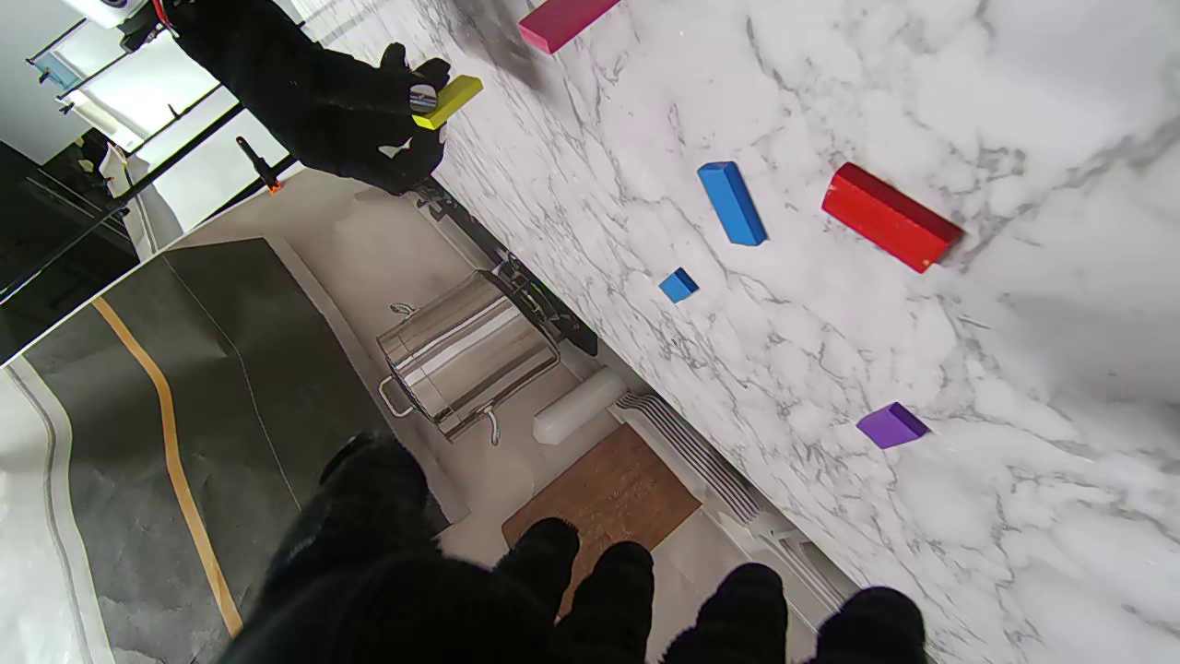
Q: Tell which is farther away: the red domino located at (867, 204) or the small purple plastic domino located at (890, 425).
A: small purple plastic domino
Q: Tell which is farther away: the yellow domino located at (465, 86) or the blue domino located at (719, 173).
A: yellow domino
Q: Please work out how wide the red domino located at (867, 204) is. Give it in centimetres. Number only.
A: 1.8
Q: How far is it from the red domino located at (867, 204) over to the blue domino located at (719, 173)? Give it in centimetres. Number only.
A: 7.3
